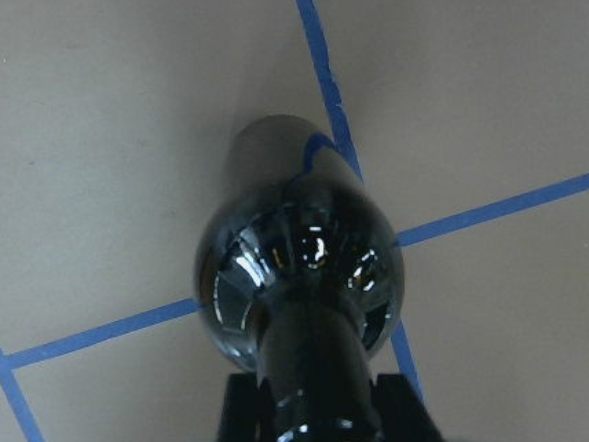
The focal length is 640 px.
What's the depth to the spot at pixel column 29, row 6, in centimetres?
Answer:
32.7 cm
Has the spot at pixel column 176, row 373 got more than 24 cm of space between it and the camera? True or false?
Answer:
true
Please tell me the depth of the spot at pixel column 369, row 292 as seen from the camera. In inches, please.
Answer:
8.0 in
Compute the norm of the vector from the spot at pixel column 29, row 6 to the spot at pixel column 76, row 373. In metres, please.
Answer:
0.221 m
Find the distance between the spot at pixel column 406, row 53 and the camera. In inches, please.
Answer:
14.0 in
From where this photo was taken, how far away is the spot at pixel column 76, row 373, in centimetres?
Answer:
39.8 cm
